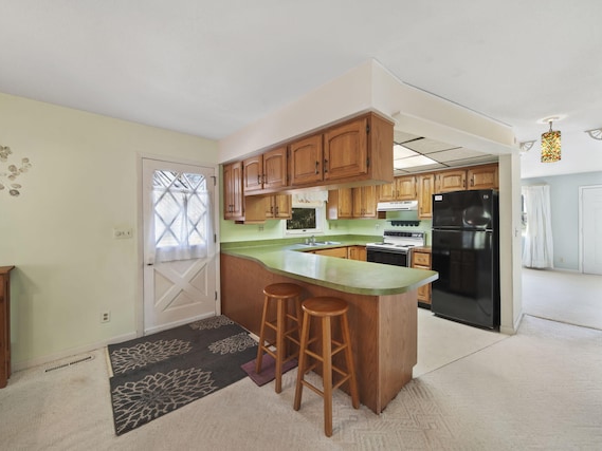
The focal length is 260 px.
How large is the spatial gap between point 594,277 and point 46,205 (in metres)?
9.30

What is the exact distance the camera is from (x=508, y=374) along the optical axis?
2.16 m

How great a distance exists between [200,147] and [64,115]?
1.31m

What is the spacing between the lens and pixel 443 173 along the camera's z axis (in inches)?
157

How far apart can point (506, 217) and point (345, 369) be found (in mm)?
2572

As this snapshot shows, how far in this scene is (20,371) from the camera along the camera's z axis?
2457 millimetres

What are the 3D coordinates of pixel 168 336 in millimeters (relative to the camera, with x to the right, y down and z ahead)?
(-1502, 1273, 3087)

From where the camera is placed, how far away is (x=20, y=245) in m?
2.50

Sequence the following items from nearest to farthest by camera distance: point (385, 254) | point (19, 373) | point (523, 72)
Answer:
1. point (523, 72)
2. point (19, 373)
3. point (385, 254)

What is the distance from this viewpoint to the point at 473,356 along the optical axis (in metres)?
2.47

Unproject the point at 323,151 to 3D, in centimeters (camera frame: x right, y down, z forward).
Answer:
(20, -64, 225)

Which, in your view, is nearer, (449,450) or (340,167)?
(449,450)

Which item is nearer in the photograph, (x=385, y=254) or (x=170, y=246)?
(x=170, y=246)

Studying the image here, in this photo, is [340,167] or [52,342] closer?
[340,167]

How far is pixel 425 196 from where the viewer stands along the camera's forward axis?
13.8 ft

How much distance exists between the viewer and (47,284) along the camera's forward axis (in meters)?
2.61

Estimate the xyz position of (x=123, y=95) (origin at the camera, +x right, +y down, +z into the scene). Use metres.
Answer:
(-1.55, -1.15, 2.39)

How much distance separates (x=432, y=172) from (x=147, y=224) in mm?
4128

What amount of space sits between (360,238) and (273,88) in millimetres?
3838

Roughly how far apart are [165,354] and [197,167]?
7.27 ft

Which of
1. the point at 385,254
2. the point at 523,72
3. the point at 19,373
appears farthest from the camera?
the point at 385,254

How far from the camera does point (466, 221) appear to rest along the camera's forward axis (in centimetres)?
323

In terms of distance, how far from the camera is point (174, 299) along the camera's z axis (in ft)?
11.0
